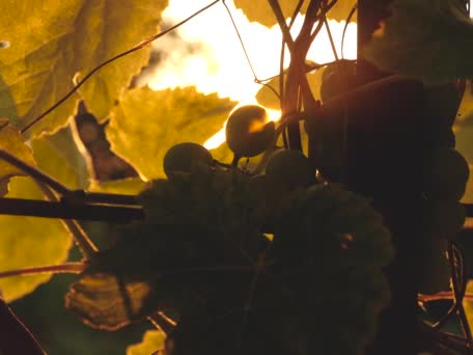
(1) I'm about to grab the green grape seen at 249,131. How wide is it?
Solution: Looks like 0.6 inches.
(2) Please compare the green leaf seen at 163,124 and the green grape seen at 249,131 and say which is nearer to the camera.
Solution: The green grape is nearer.
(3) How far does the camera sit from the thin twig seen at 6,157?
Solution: About 13.0 inches from the camera.
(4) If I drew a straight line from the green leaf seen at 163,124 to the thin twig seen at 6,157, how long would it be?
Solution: Looks like 6.6 inches.
